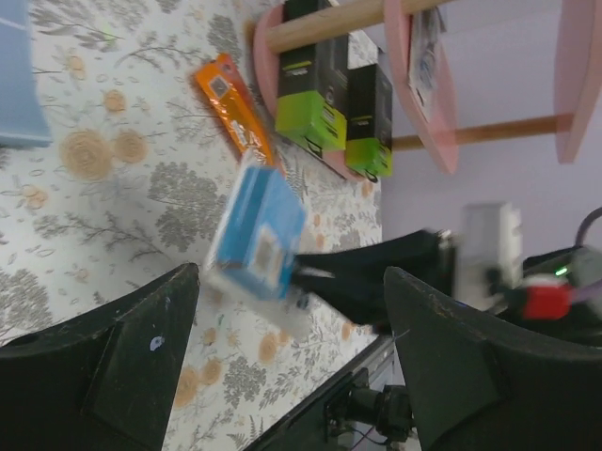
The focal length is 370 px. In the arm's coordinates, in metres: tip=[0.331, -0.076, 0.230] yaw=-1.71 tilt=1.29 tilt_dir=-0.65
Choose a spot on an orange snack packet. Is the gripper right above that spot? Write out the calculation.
Orange snack packet: at (220, 80)
Where the gripper would land: (33, 272)
Gap right in the image ≈ 0.155 m
Gap up in the image ≈ 0.208 m
Image right, in the arm's axes = (cos(yaw), sin(yaw)) = (cos(-1.71), sin(-1.71)) = (-0.139, -0.990)
Image up, in the arm's axes = (-sin(yaw), cos(yaw)) = (0.990, -0.139)
Move = gap right * image right + gap up * image up = 0.155 * (-0.139, -0.990) + 0.208 * (0.990, -0.139) = (0.184, -0.182) m
New position = tip + move = (0.331, -0.076) + (0.184, -0.182) = (0.515, -0.258) m
Distance to move = sqrt(0.184^2 + (-0.182)^2) = 0.259 m
Lined up (within 0.02 m)? 0.259 >= 0.02, so no
